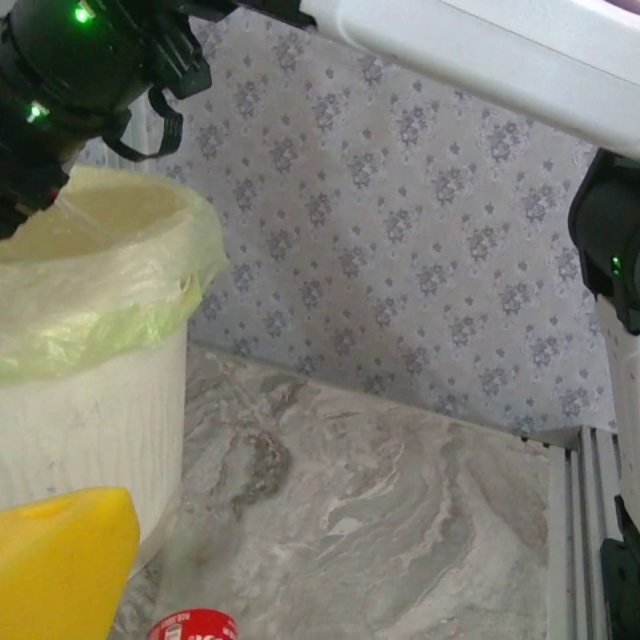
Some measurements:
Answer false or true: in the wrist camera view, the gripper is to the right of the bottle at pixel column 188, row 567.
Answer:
true
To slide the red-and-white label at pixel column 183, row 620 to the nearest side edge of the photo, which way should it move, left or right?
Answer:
left
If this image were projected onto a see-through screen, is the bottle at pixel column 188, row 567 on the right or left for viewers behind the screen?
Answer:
right
